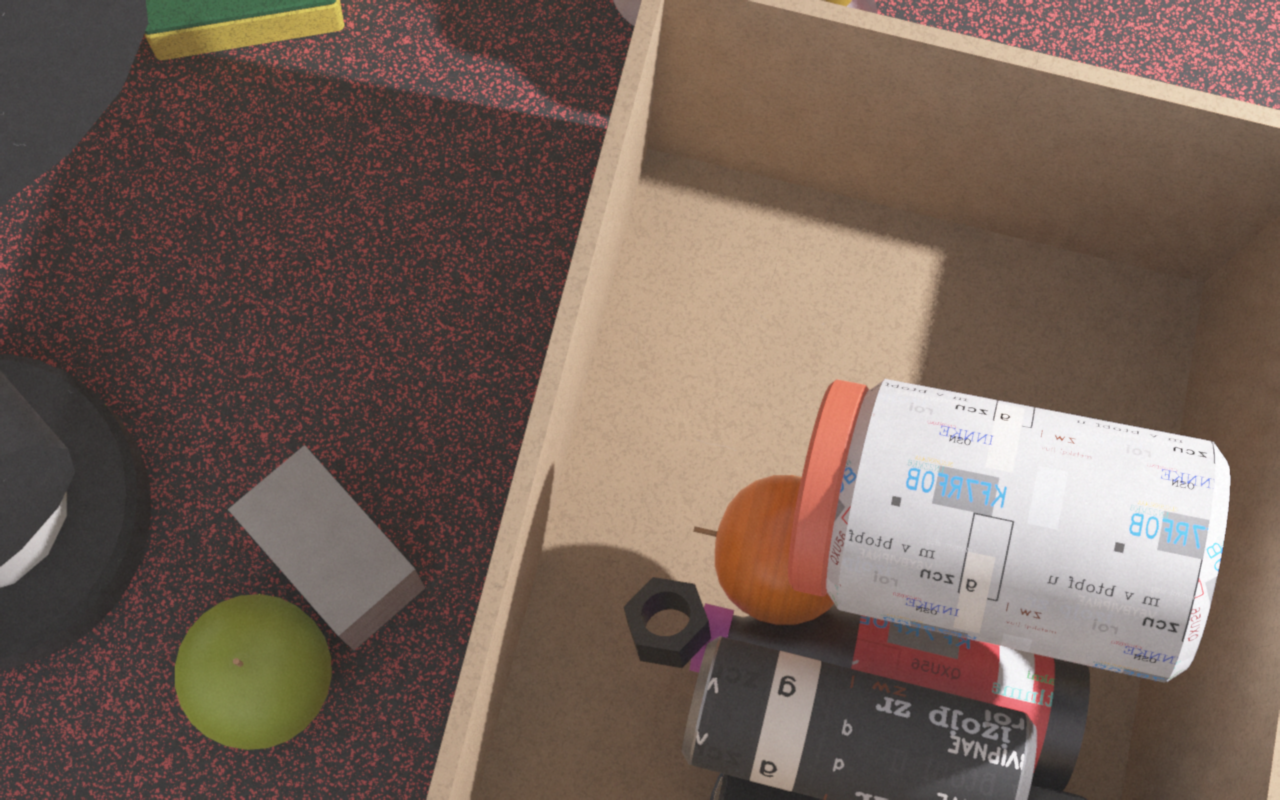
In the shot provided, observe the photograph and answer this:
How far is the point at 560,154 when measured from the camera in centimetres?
83.8

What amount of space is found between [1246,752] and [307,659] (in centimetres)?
38.2

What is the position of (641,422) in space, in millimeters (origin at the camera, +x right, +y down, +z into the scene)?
(1, 11, 801)

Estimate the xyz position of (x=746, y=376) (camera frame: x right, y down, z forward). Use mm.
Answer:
(51, -11, 809)

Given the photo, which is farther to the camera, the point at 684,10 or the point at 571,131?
the point at 571,131

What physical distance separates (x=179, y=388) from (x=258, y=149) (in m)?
0.127

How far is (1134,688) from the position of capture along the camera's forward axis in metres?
0.777

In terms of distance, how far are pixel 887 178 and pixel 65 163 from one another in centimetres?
40.3

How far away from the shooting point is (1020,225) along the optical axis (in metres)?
0.819

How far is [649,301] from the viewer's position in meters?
0.817

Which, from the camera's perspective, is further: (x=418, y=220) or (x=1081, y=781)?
(x=418, y=220)

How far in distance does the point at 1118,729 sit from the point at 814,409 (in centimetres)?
20.4

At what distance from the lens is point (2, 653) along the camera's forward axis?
0.730 meters

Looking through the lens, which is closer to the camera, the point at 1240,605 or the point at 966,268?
the point at 1240,605

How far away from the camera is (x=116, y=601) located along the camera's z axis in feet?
2.510

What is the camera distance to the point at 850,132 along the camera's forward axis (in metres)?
0.767

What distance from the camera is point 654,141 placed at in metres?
0.828
